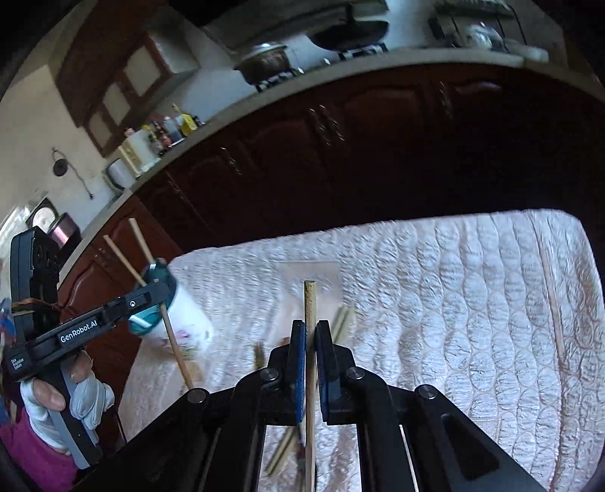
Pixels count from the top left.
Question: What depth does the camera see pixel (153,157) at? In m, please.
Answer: 1.192 metres.

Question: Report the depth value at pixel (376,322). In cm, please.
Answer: Depth: 27.3 centimetres.

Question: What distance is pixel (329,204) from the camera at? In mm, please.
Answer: Somewhere near 949 millimetres.

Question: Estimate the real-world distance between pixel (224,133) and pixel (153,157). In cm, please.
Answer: That's roughly 84.0 centimetres.

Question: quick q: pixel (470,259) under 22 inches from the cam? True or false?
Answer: True.

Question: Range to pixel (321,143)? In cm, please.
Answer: I'd estimate 74.3 centimetres.

